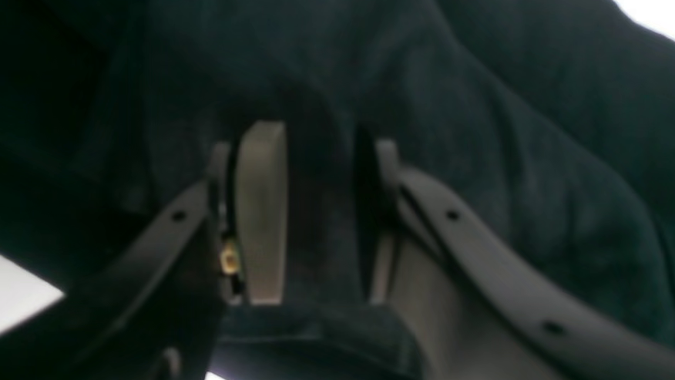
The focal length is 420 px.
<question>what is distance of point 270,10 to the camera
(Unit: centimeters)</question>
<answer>12.4</answer>
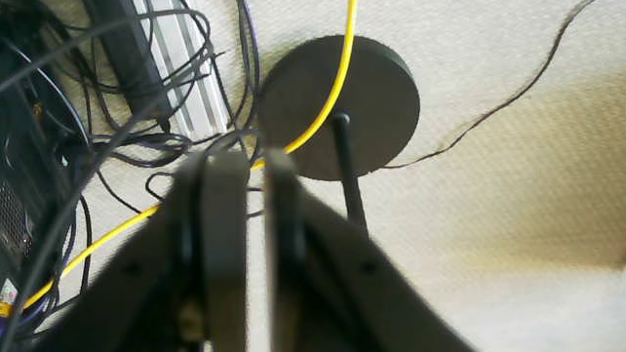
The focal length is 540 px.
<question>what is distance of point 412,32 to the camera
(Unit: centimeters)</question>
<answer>70.3</answer>
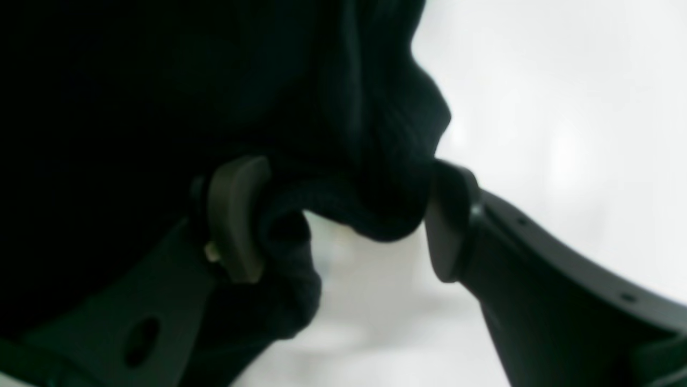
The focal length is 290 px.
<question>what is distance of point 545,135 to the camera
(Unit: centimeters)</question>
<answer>15.3</answer>
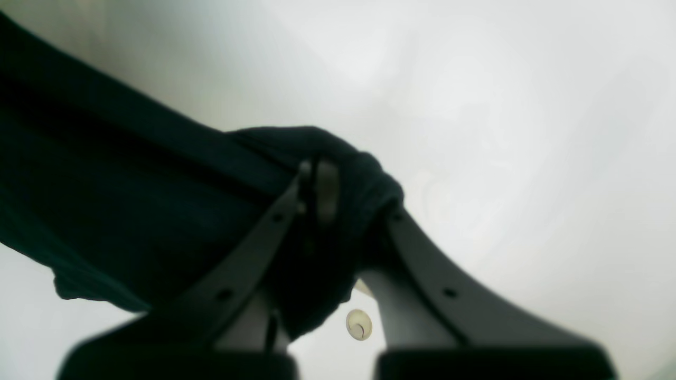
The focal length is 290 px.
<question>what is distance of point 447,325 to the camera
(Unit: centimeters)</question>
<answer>5.2</answer>
